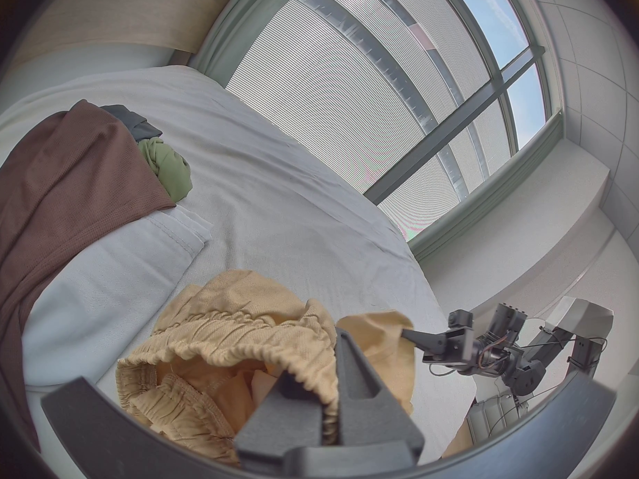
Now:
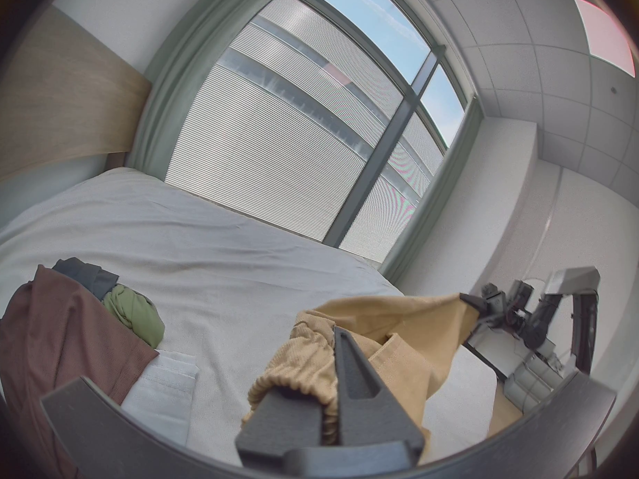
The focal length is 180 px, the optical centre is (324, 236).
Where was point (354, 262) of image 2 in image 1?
[387, 224]
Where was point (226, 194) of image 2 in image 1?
[283, 115]
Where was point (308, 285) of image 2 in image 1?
[342, 218]
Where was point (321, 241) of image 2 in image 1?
[362, 194]
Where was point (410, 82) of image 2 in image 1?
[501, 68]
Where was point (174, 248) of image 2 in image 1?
[223, 136]
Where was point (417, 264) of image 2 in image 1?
[445, 254]
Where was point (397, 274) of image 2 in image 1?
[422, 255]
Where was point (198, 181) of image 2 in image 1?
[259, 96]
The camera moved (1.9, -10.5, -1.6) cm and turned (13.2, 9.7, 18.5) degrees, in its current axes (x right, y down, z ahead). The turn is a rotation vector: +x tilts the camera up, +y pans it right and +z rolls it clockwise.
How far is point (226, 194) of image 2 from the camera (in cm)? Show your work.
Match in image 1: (283, 115)
Lens distortion: too large to triangulate
Depth by eye ≈ 107.4 cm
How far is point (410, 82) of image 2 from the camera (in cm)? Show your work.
Match in image 1: (501, 68)
Lens distortion: too large to triangulate
Depth by eye ≈ 131.9 cm
